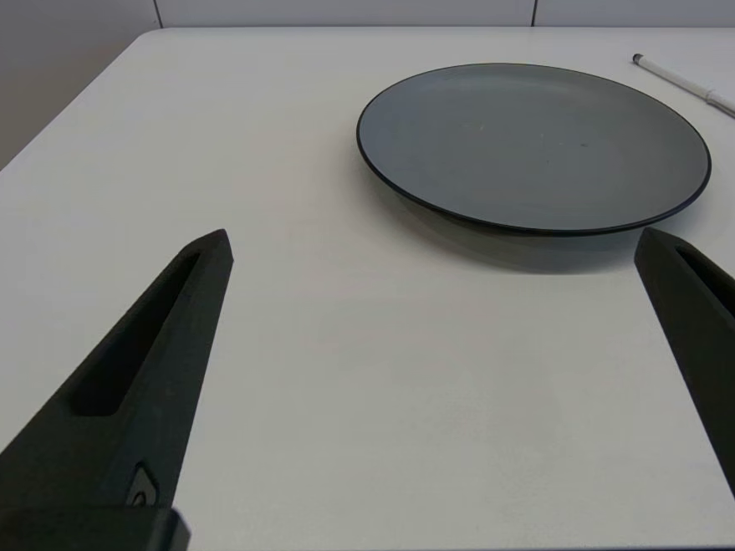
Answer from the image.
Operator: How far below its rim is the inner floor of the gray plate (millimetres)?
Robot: 16 mm
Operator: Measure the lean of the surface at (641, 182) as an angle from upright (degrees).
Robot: 76°
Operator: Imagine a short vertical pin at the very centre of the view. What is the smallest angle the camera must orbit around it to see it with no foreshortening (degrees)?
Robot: 42°
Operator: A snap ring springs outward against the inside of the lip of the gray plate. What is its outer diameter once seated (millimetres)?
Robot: 209 mm
